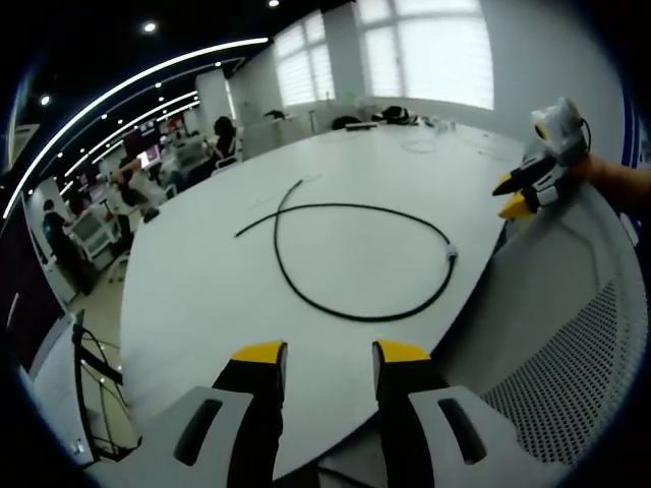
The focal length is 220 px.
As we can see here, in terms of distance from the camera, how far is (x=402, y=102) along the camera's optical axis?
198.5 centimetres

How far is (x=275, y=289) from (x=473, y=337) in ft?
1.034

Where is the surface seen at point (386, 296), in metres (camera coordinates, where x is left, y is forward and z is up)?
(-0.084, 0.308, -0.075)

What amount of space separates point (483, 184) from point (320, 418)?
2.371 feet

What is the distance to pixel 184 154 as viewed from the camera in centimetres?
219.3

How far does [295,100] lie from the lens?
3.185m

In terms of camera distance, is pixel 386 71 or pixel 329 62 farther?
pixel 329 62

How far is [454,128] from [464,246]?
136.3 cm

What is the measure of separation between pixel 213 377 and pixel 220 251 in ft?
0.973

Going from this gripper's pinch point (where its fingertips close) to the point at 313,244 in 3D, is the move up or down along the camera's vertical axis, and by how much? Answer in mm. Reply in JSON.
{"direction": "up", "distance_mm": 61}

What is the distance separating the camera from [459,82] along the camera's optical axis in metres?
1.387

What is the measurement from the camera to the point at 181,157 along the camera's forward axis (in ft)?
7.141

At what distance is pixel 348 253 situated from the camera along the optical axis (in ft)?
1.283

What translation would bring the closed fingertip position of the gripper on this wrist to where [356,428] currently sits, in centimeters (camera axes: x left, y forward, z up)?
(-2.6, 5.8, -14.3)

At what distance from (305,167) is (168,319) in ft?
2.277

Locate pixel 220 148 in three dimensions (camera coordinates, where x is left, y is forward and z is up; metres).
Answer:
(1.234, 2.041, 1.096)

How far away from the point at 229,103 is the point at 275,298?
5537mm

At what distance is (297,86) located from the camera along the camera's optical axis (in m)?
2.957

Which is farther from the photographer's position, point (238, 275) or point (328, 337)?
point (238, 275)

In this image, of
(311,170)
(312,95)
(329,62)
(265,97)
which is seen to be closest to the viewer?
(311,170)

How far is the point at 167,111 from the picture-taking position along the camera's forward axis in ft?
12.360

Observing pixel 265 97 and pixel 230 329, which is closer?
pixel 230 329

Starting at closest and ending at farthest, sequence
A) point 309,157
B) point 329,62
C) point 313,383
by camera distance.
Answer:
point 313,383, point 309,157, point 329,62

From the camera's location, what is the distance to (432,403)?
0.052m

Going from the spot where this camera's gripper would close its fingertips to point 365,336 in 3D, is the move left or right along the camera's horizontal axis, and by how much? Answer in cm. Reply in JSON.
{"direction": "right", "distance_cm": 4.4}

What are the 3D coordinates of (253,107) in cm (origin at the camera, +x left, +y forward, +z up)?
(176.9, 407.5, 324.4)

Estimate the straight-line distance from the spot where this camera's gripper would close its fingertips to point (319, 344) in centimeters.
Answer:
16.7
